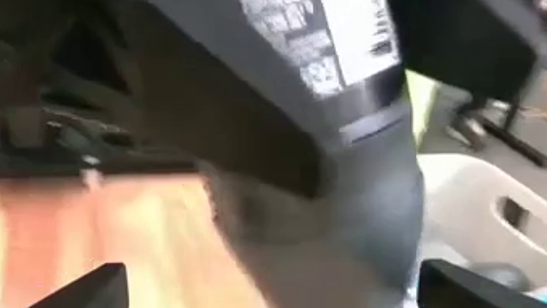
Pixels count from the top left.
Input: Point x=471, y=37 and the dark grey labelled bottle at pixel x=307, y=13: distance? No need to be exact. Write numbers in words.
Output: Thirty-three millimetres
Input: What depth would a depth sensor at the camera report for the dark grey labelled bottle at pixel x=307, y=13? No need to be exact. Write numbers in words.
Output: Eighty-seven millimetres
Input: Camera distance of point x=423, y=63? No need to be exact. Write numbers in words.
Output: One hundred ten millimetres
